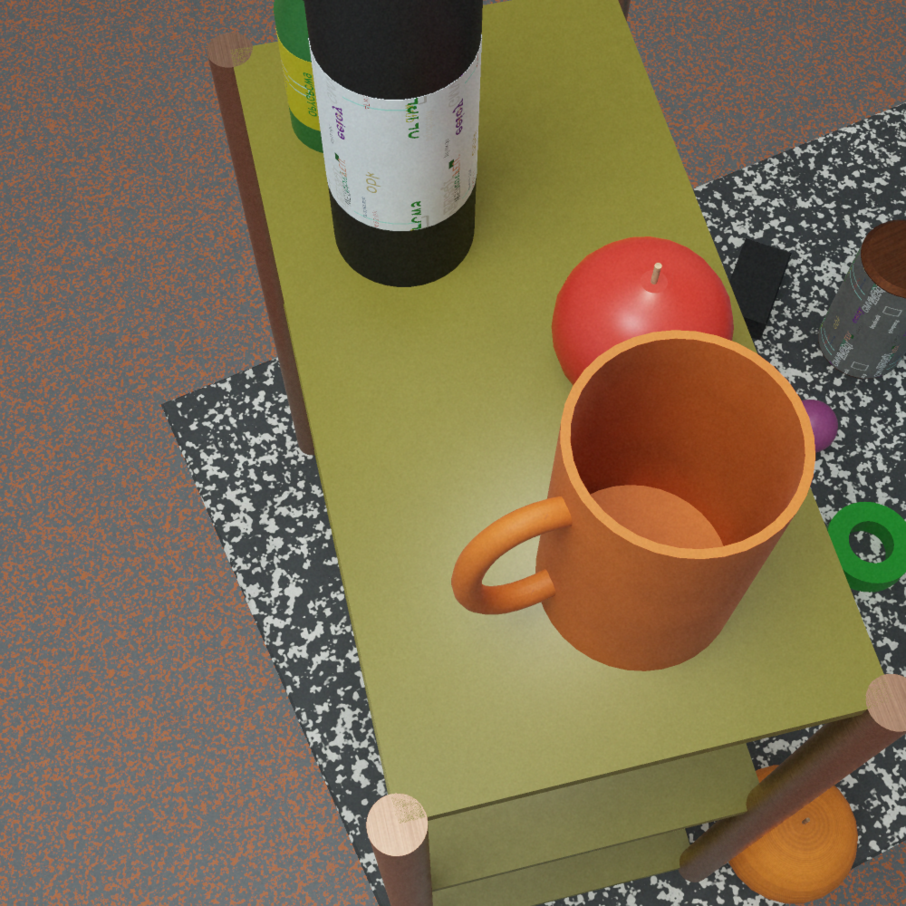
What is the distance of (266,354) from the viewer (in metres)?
1.969

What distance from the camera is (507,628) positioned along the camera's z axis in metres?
0.472

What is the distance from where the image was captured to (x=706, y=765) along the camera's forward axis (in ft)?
2.138

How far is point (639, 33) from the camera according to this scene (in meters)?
2.256

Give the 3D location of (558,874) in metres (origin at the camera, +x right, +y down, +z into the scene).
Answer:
(0.068, 0.270, 0.822)

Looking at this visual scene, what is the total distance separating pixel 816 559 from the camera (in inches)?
19.07

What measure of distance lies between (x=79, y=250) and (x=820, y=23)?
1340 millimetres

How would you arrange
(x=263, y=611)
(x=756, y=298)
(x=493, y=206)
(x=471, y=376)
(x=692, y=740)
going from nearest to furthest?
1. (x=692, y=740)
2. (x=471, y=376)
3. (x=493, y=206)
4. (x=263, y=611)
5. (x=756, y=298)

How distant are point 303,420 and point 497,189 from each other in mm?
382

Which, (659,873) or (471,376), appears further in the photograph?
(659,873)

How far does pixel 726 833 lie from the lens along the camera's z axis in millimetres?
692

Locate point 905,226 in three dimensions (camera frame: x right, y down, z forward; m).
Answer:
(0.319, -0.159, 0.903)

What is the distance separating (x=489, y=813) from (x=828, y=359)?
0.508 meters

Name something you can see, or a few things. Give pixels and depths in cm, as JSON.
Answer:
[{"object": "can", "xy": [870, 307], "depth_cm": 90.9}, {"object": "block", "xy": [757, 283], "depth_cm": 99.6}]

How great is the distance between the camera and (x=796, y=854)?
0.764 m

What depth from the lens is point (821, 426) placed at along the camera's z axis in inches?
36.58

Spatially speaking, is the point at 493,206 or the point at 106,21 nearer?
the point at 493,206

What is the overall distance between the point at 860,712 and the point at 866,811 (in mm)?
430
